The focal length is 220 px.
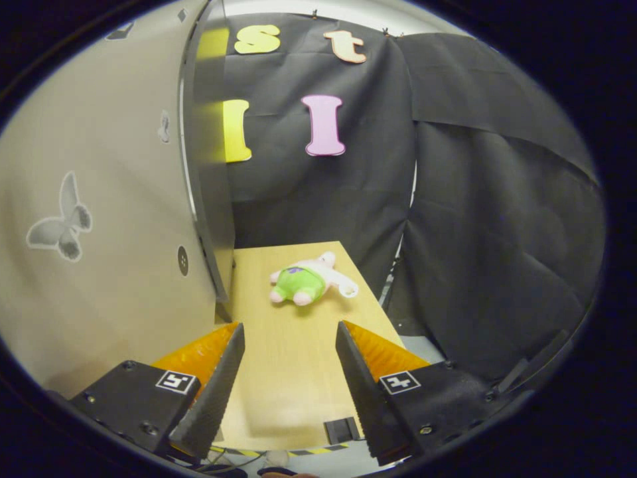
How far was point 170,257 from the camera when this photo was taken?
0.22m

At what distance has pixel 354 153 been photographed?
960 millimetres

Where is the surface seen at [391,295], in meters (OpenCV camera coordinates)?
(0.503, 0.423, 1.354)

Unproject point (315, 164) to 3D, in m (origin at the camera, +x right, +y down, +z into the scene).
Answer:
(-0.005, -0.387, 0.927)

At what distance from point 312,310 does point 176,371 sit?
0.49 metres

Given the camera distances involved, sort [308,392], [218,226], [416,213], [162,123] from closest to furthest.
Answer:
[162,123] → [308,392] → [218,226] → [416,213]

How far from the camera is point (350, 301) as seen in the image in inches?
22.66

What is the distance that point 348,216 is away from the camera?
1.09m

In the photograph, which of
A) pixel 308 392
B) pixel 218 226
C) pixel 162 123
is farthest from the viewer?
pixel 218 226

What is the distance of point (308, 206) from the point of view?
1.00m

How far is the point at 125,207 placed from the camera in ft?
0.42

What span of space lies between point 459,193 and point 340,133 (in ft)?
2.13

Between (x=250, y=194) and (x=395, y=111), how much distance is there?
2.977 ft

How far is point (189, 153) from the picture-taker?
26.9cm

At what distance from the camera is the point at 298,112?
31.84 inches

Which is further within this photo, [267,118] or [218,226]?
[267,118]

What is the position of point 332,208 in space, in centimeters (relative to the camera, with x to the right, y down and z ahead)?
(6.9, -16.7, 104.1)

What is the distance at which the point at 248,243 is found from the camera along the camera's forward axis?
97.1cm

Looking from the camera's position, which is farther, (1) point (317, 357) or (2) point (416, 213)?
(2) point (416, 213)

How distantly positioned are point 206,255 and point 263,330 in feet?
0.83

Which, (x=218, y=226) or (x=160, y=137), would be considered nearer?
(x=160, y=137)

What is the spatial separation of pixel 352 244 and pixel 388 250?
254 mm

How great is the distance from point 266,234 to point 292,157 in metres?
0.42
